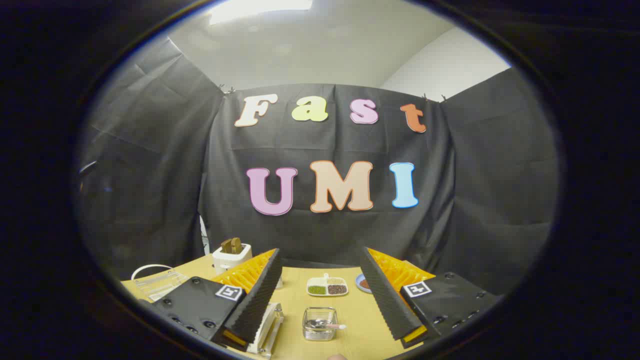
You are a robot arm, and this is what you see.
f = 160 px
[request] what depth is the spot at <429, 208> at
[reply] 78.9 cm
[request] What's the distance to the spot at <282, 303> from the camera position?
[reply] 39.0 cm
[request] How far off is the spot at <318, 221> from the spot at <429, 208>?
[reply] 63.5 cm
[request] Tell me: the spot at <327, 94> or the spot at <318, 221>, which is nearer the camera?
[reply] the spot at <318, 221>
[request] Find the distance between the spot at <354, 69> and the camera.
[reply] 163.3 cm
